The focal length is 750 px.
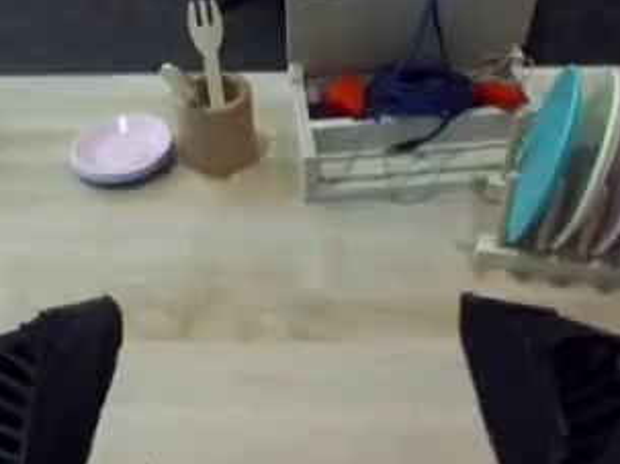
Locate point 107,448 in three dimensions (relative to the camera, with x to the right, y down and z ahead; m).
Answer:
(-0.110, 0.118, 0.400)

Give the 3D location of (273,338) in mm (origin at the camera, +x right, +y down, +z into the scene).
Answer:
(-23, 65, 453)

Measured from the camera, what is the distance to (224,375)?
434 millimetres

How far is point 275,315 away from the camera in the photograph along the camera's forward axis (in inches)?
18.38

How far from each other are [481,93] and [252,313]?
24.6 centimetres

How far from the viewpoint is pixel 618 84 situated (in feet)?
1.44

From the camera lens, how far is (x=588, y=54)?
2307 mm

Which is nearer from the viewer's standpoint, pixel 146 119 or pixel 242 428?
pixel 242 428

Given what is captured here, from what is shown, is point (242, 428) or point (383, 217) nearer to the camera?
point (242, 428)

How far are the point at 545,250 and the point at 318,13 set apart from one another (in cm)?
23.3

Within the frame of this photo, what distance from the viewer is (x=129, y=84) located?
0.67 m

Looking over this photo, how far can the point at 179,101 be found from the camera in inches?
21.46

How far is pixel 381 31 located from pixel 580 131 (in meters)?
0.18

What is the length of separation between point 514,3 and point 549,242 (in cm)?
19.7

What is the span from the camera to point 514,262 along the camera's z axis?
48.5cm

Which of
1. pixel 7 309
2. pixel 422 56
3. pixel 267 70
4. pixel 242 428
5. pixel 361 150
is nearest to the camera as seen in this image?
pixel 242 428

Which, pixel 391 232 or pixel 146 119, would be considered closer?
pixel 391 232

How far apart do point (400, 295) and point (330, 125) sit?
141mm

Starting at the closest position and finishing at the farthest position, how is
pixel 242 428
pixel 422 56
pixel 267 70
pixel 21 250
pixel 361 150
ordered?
pixel 242 428, pixel 21 250, pixel 361 150, pixel 422 56, pixel 267 70

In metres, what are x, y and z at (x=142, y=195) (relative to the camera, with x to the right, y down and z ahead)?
(-0.126, -0.027, 0.557)

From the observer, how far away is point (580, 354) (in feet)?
0.49

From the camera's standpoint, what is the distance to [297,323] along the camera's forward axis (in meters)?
0.46

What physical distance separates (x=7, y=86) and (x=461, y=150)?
411mm
